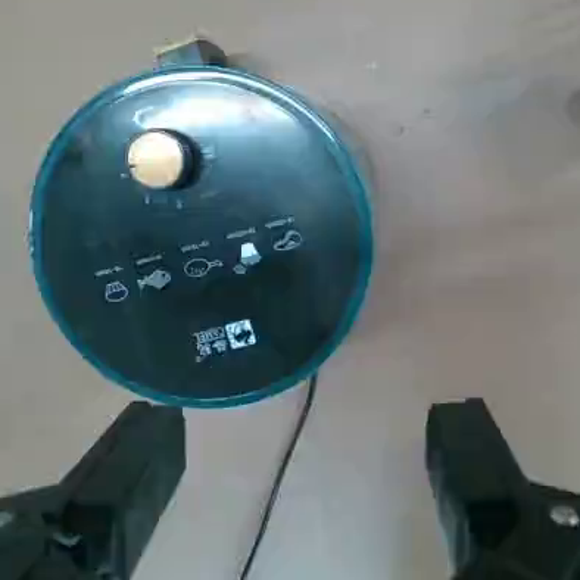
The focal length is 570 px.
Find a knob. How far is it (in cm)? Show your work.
Pixel: (159, 161)
Endpoints: (127, 159), (192, 159)
Apparent span = 192 - 127 = 65 px
True span ≈ 3.6 cm
Distance = focal length * true span / apparent span = 570 * 3.6 / 65 = 31.6 cm
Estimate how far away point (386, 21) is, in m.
0.570
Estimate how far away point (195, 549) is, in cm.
66.6
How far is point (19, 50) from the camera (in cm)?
59.0
